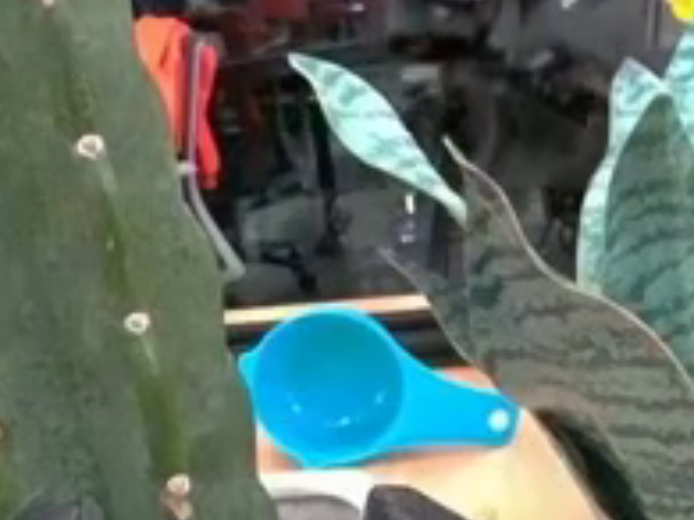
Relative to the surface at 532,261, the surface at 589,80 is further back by 30.8 cm.
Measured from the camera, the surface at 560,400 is 27.7 cm away.
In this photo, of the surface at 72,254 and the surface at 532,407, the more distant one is the surface at 532,407.
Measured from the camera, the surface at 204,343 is 21.1 cm away.
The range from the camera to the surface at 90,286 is 19.3 cm.
